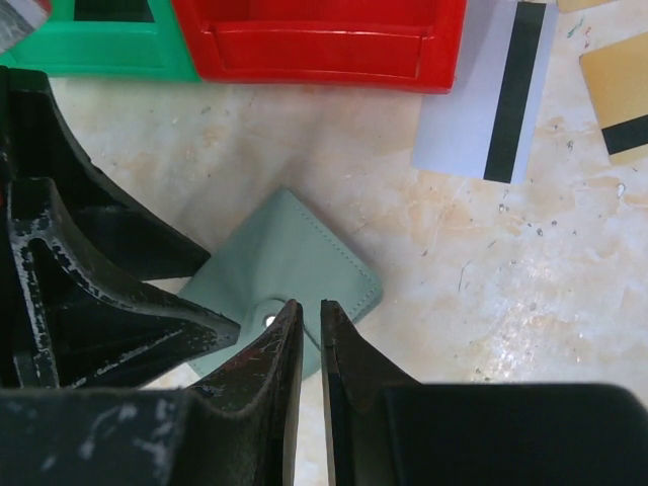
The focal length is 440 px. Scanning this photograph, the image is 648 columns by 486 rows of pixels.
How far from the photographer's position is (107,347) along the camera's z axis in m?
0.166

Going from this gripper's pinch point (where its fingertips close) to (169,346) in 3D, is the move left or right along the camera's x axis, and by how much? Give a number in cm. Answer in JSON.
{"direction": "left", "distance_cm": 6.2}

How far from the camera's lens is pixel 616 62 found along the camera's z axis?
0.654 ft

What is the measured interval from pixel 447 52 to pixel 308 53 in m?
0.059

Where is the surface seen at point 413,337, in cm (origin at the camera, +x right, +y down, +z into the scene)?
(4.6, 4.8, 22.3)

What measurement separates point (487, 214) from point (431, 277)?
41 mm

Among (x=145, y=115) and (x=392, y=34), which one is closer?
(x=392, y=34)

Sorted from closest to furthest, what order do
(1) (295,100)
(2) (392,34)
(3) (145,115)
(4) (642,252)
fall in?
(2) (392,34)
(4) (642,252)
(1) (295,100)
(3) (145,115)

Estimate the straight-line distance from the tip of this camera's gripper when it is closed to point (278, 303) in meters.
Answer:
0.078

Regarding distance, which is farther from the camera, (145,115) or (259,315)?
(145,115)

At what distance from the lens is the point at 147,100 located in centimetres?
25.4

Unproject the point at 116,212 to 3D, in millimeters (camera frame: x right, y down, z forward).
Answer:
(-93, -14, 196)

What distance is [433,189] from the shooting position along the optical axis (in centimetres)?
21.9

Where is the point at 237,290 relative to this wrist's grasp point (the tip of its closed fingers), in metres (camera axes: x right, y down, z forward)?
(-0.041, 0.003, 0.080)

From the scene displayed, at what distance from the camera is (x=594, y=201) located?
20.3 cm

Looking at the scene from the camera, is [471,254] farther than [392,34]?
Yes

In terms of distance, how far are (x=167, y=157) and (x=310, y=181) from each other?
0.285 ft

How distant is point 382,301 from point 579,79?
141 millimetres

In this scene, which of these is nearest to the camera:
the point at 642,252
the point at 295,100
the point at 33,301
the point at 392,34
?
the point at 33,301

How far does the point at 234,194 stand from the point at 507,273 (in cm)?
14.9

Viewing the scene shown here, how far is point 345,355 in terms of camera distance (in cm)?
9.4

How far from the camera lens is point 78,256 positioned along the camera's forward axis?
0.406 ft

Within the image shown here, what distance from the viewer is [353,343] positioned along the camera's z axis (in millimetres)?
102

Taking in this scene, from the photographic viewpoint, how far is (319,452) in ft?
0.776

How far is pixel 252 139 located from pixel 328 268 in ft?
0.276

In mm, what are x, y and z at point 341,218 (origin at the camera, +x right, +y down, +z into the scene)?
(9, -13, 230)

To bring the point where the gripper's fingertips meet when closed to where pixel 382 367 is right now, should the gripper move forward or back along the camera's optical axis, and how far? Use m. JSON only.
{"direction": "back", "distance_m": 0.061}
